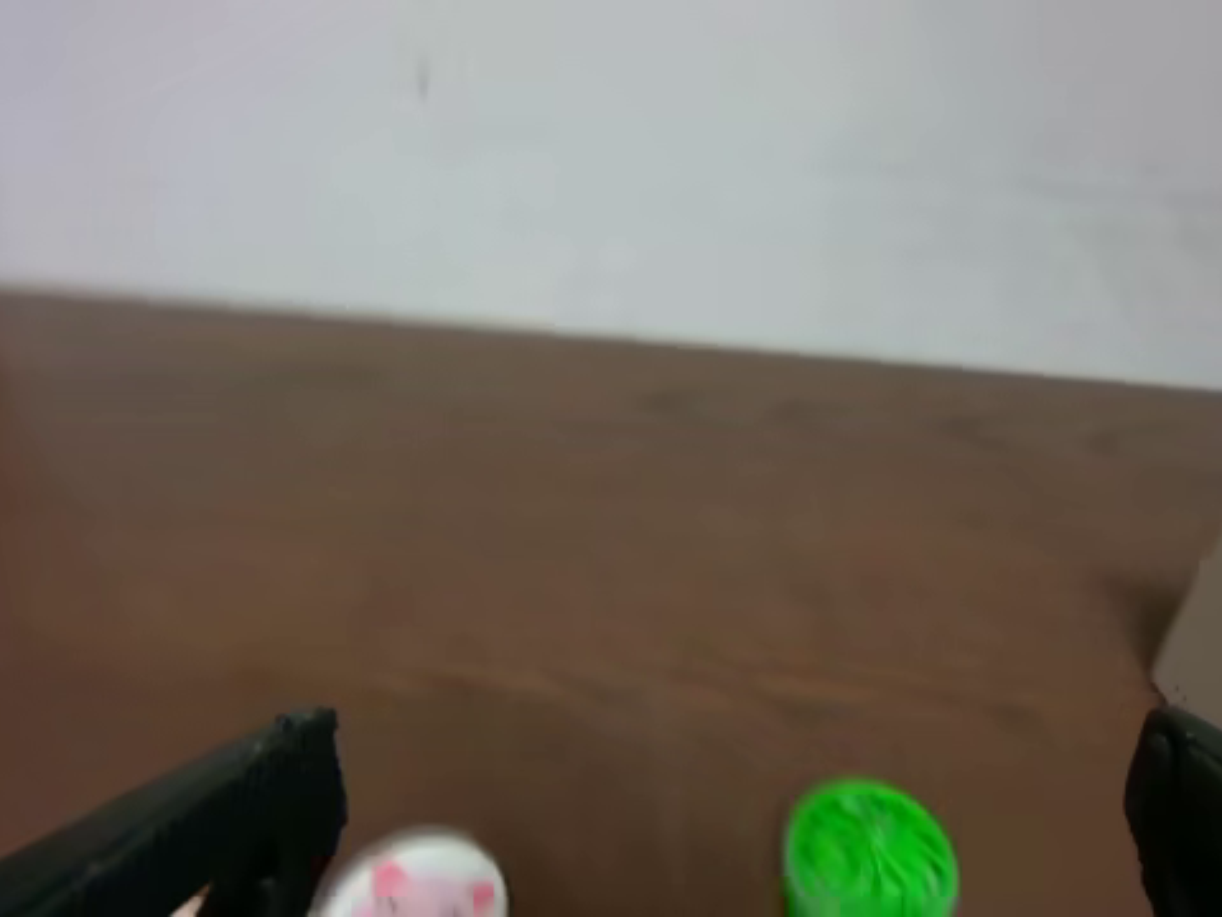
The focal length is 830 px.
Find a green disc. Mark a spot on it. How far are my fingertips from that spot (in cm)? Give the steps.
Where the fingertips would meet: pixel (716, 753), depth ≈ 9.5 cm
Green disc: pixel (866, 844), depth ≈ 24.6 cm
Forward = object depth - fingertip depth = 24.6 - 9.5 = 15.1 cm
Right of the fingertips ≈ 4.3 cm
Down from the fingertips ≈ 8.1 cm
Total distance = √(forward² + right² + down²) = √(15.1² + 4.3² + 8.1²) = 17.7 cm
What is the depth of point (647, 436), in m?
0.49
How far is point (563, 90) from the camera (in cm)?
52.0
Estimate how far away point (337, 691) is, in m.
0.31
